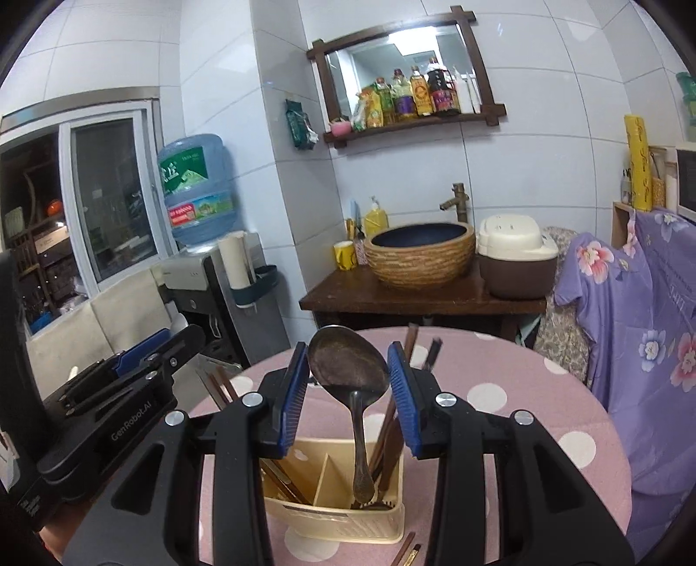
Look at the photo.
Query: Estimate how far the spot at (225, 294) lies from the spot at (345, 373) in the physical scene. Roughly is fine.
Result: 0.81 m
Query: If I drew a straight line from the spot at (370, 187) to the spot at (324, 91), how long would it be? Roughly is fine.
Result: 0.51 m
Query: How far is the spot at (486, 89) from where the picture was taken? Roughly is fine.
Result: 0.73 m
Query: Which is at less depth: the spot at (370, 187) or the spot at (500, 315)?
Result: The spot at (500, 315)
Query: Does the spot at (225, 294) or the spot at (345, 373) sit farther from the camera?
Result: The spot at (225, 294)
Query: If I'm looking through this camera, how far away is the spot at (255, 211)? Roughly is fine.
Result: 0.93 m
